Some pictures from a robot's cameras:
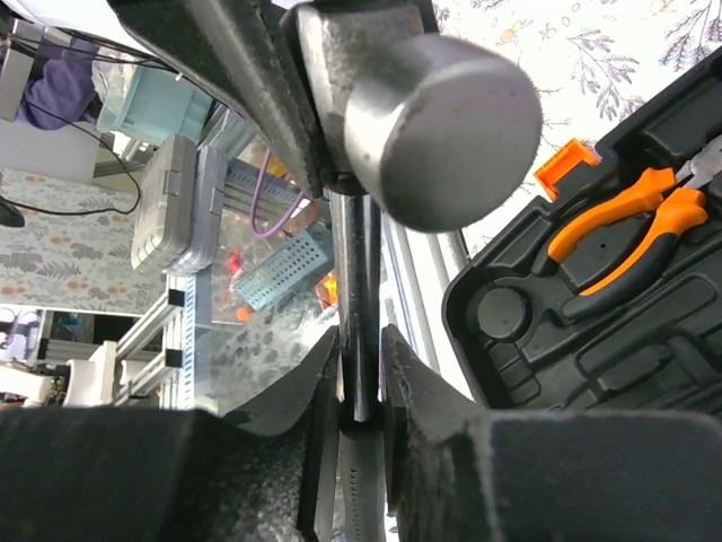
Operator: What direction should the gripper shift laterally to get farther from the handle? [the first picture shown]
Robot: left
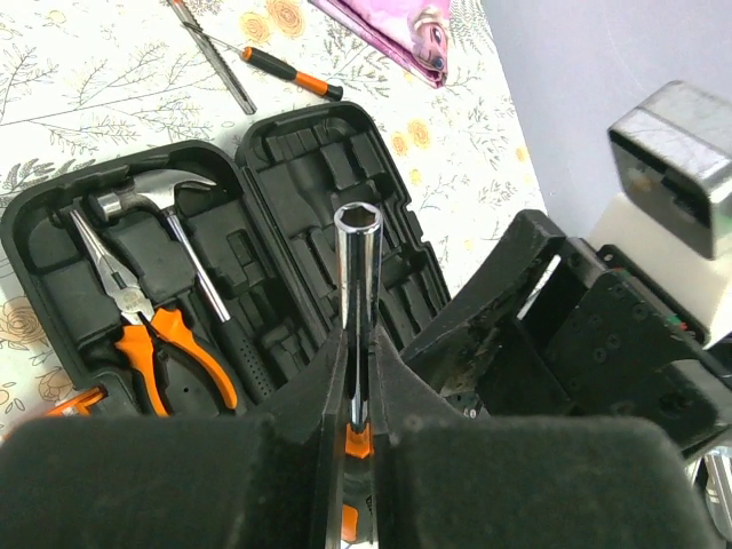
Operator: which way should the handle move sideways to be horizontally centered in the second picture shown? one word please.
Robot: right
